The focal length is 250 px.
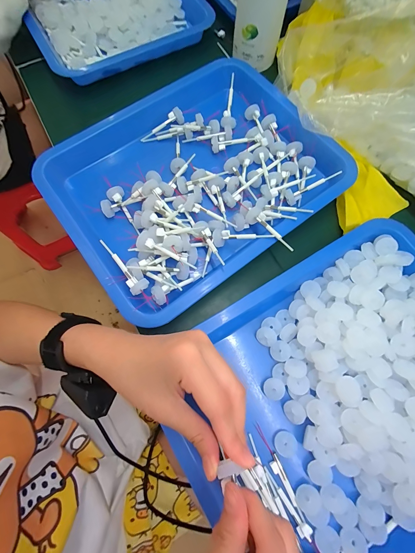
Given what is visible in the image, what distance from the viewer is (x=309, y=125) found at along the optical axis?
30.2 cm

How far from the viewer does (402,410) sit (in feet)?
0.766

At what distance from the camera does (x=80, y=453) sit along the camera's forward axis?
33.7cm

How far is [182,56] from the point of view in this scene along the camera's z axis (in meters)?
0.445

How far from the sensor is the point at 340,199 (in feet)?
1.044

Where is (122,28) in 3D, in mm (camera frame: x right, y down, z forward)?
(-135, -392, 400)

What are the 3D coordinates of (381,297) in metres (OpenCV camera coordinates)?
(0.176, 0.021, 0.256)

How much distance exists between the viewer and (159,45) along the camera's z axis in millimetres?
382

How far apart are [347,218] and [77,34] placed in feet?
1.686

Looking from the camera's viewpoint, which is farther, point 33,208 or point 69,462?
point 33,208

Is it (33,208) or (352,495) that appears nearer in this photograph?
(352,495)

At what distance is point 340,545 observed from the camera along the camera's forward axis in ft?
0.717

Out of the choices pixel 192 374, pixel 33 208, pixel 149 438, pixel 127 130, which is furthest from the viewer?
pixel 33 208

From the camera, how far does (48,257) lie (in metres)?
1.011

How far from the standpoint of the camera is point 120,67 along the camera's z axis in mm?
385

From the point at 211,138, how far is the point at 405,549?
460 mm

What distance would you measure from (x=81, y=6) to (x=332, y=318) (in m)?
0.597

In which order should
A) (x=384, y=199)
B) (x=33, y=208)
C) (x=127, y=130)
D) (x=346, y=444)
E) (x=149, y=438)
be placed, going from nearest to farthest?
1. (x=346, y=444)
2. (x=384, y=199)
3. (x=127, y=130)
4. (x=149, y=438)
5. (x=33, y=208)

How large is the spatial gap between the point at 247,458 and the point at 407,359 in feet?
0.629

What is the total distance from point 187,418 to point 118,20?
567mm

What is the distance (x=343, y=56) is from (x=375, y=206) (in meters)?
0.211

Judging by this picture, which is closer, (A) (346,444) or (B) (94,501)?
(A) (346,444)

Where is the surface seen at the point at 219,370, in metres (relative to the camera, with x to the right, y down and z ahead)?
(0.008, 0.066, 0.177)
